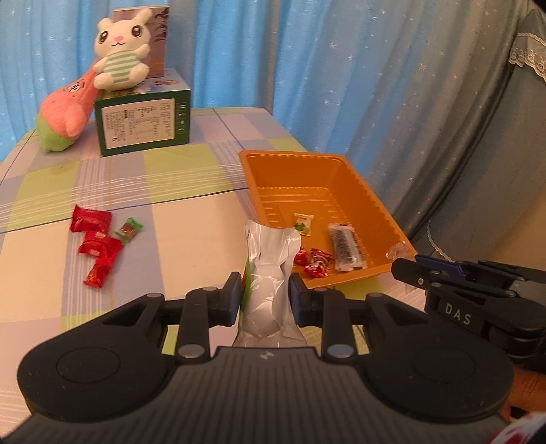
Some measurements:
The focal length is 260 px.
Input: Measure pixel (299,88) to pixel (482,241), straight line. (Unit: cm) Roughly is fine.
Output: Around 104 cm.
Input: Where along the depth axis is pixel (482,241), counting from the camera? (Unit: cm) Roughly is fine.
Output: Around 85 cm.
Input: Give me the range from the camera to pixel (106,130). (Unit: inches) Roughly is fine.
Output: Around 17 in.
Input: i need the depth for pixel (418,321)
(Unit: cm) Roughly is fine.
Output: Around 7 cm.
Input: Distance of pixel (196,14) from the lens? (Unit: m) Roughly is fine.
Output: Around 0.53 m.
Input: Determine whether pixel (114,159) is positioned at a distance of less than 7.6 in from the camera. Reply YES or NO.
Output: NO.
